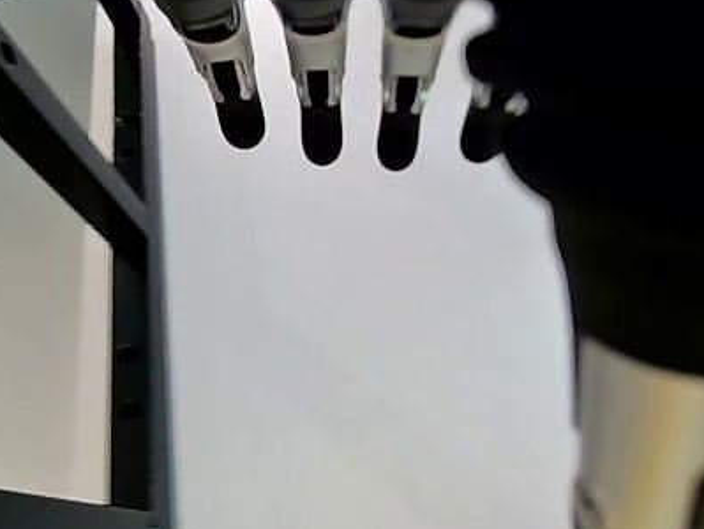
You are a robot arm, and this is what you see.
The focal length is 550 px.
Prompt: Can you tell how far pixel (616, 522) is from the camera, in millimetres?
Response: about 76 mm

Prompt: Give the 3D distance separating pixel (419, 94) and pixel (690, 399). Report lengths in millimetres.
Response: about 100 mm

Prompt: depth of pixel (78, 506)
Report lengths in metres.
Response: about 0.198 m

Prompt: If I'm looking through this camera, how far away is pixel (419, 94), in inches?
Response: about 5.4 in

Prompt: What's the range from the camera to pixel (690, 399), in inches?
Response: about 2.4 in

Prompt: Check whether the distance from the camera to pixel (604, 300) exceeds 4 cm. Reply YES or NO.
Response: YES

